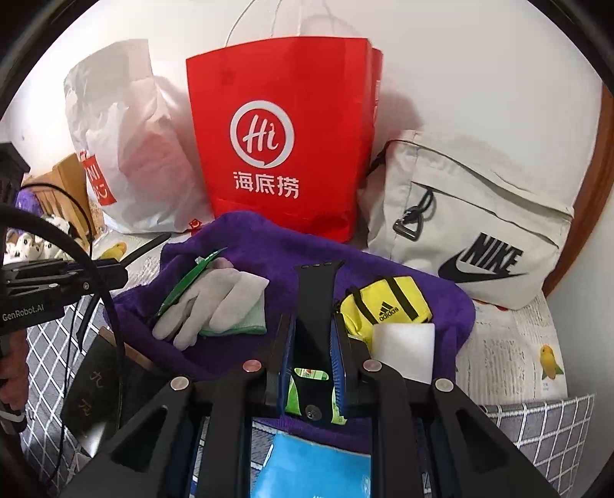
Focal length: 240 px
**Guess how far the beige Nike bag at (472, 218) is from the lens. Answer in cm.**
22 centimetres

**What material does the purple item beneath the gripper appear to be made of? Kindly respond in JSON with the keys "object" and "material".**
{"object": "purple item", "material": "fabric"}

**Does point (491, 241) lie farther from the camera than the white sponge at (403, 344)?**
yep

**please estimate depth for the grey glove at (218, 298)
Answer in cm.**
22 centimetres

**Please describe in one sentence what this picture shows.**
A black gripper holds a dark, elongated object above a purple cloth on which gloves, a yellow item and a white block rest, with several bags standing behind it against a pale wall.

